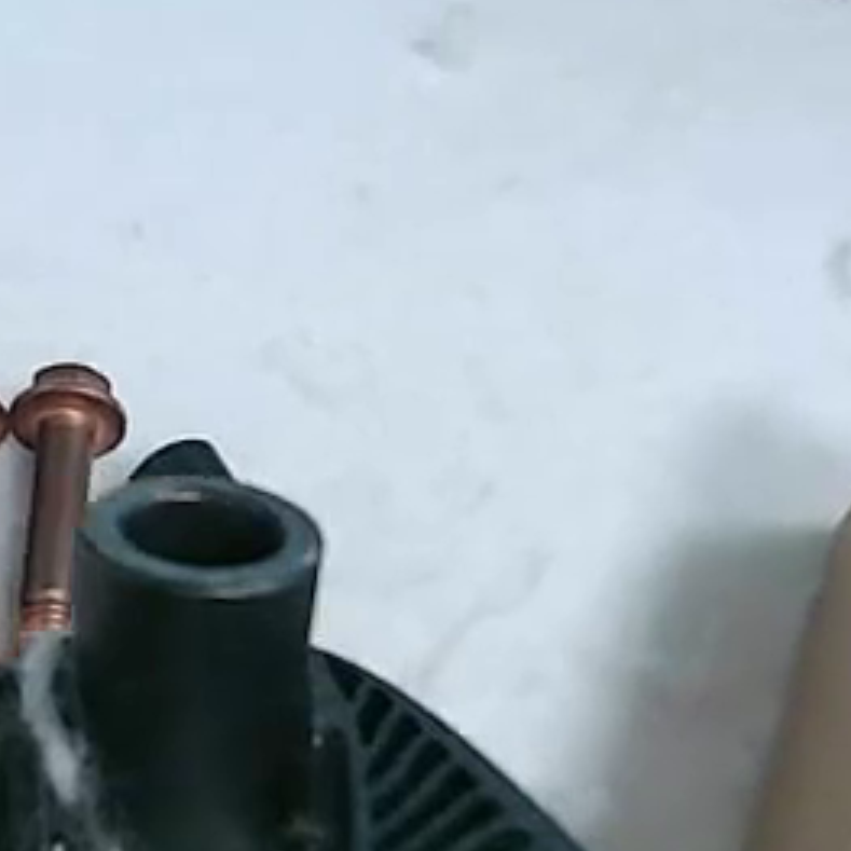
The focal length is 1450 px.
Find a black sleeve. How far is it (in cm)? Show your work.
Position in the image: (195, 622)
Edge pixels: (64, 694), (313, 707)
Apparent size = √((313 - 64)² + (707 - 694)²) = 249 px
True size ≈ 2.2 cm
Distance = focal length × true size / apparent size = 1450 × 2.2 / 249 = 12.8 cm
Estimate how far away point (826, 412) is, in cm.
31.2
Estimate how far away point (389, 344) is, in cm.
30.6
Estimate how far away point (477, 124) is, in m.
0.362
